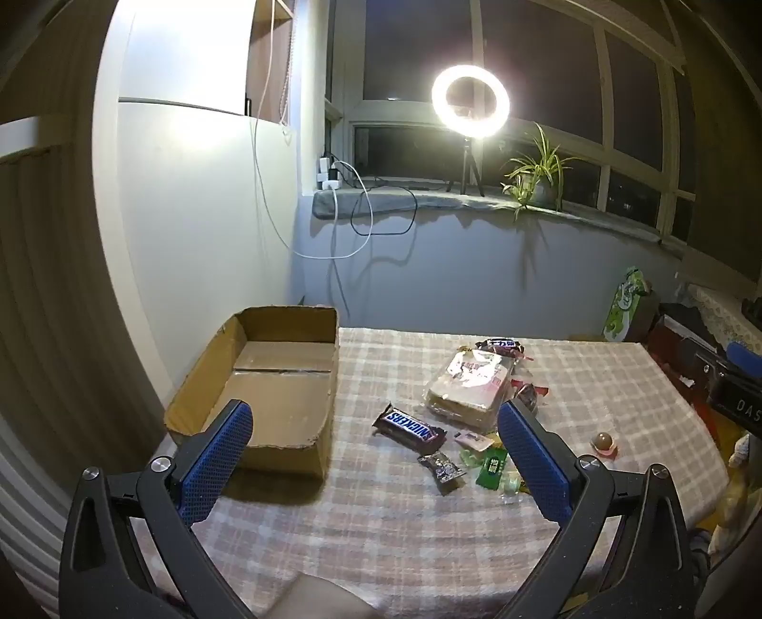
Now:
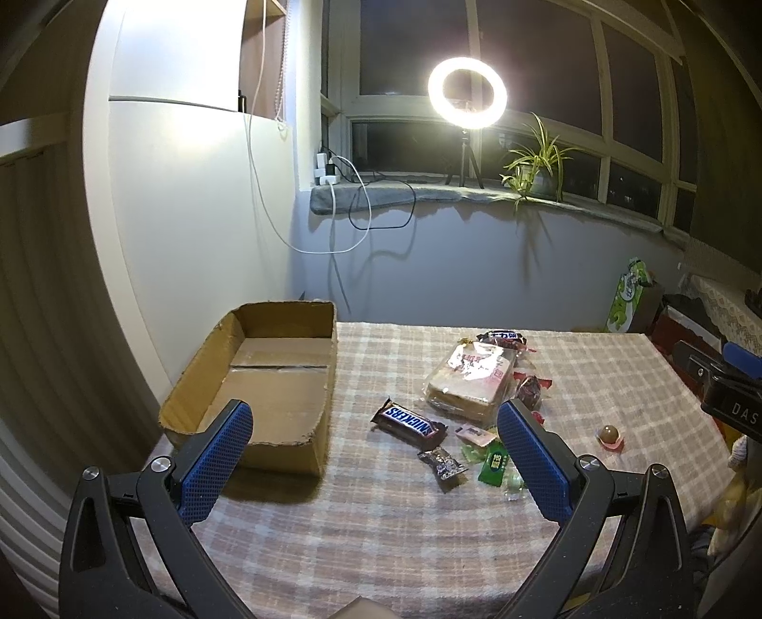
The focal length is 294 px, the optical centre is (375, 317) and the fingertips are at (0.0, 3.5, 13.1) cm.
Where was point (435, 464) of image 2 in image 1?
[434, 468]
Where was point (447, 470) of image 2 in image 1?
[446, 473]
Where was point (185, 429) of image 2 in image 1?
[188, 431]
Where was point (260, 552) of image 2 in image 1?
[264, 552]
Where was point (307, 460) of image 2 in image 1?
[310, 463]
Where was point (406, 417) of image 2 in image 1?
[407, 422]
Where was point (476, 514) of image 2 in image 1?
[474, 516]
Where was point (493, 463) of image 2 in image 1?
[490, 467]
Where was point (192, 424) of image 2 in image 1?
[195, 425]
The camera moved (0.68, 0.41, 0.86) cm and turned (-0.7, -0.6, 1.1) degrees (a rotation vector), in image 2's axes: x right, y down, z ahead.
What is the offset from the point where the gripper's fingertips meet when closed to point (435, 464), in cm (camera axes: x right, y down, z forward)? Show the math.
Same point in image 1: (434, 468)
Lens distortion: too large to triangulate
Depth: about 25.5 cm
Right of the camera: about 5.8 cm
Down from the camera: about 14.3 cm
Offset = (right, down, depth) - fingertips = (5.8, 14.3, 25.5) - (0.0, 3.5, 13.1) = (5.8, 10.8, 12.4) cm
Would the fingertips close on that exact spot? no
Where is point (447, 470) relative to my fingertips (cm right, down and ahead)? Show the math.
Same point in image 1: (446, 473)
Lens distortion: too large to triangulate
Depth: about 24.5 cm
Right of the camera: about 6.8 cm
Down from the camera: about 14.5 cm
Offset = (right, down, depth) - fingertips = (6.8, 14.5, 24.5) - (0.0, 3.5, 13.1) = (6.8, 11.0, 11.4) cm
Would the fingertips close on that exact spot? no
